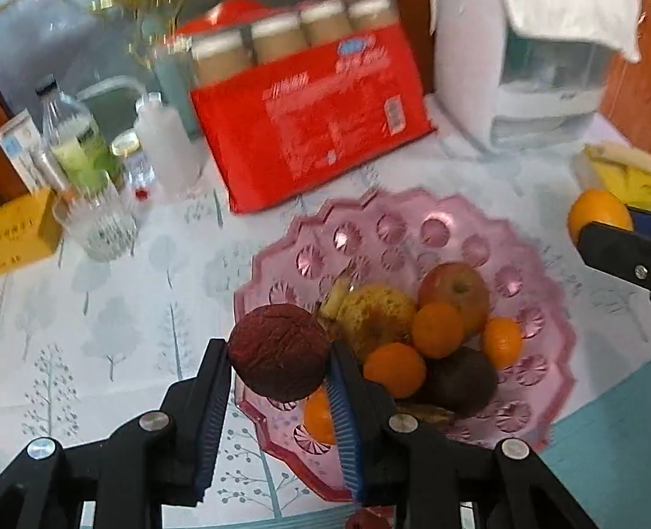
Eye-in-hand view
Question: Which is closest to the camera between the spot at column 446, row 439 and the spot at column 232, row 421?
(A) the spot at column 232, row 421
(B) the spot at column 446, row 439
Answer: (B) the spot at column 446, row 439

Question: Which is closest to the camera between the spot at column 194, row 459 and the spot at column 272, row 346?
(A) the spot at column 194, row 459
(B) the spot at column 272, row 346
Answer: (A) the spot at column 194, row 459

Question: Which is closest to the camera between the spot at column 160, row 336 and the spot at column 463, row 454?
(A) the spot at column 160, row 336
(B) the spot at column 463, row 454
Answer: (B) the spot at column 463, row 454

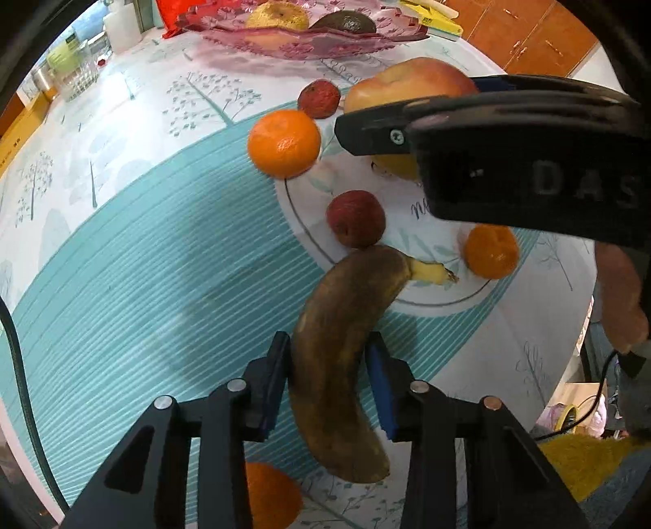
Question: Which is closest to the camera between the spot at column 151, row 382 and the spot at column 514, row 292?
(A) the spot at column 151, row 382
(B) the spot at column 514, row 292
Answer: (A) the spot at column 151, row 382

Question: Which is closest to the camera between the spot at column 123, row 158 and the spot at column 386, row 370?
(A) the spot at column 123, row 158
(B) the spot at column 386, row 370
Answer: (B) the spot at column 386, row 370

